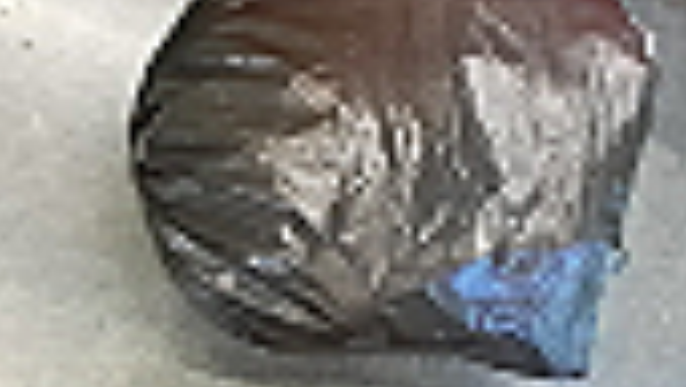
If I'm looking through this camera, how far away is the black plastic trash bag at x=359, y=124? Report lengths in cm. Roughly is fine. 44 cm.
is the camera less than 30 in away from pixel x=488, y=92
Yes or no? yes
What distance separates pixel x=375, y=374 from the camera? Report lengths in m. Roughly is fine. 0.64 m or so.
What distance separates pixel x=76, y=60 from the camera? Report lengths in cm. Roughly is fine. It's about 59 cm away.
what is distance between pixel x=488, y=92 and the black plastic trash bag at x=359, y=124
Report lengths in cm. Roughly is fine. 9 cm or so.
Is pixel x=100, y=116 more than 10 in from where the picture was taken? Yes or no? yes
